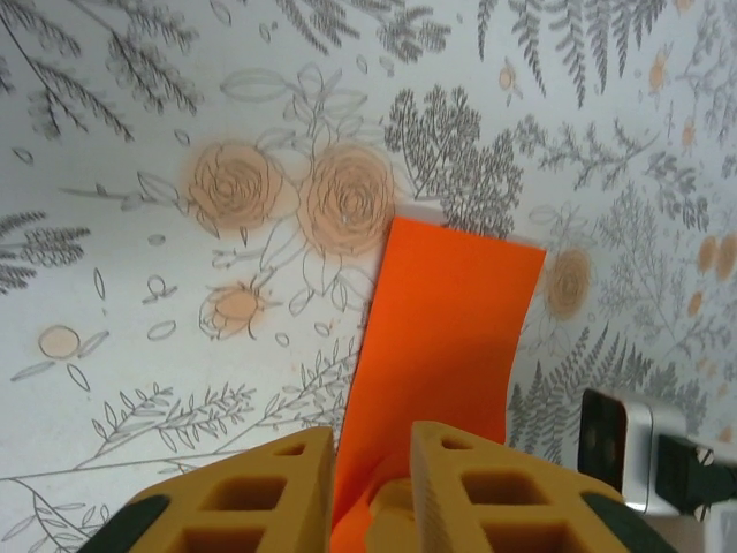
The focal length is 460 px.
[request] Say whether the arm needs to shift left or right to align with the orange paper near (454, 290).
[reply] right
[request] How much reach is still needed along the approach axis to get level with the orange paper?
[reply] 4.1 in
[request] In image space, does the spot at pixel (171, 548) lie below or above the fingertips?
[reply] below
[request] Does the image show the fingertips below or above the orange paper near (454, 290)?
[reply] below
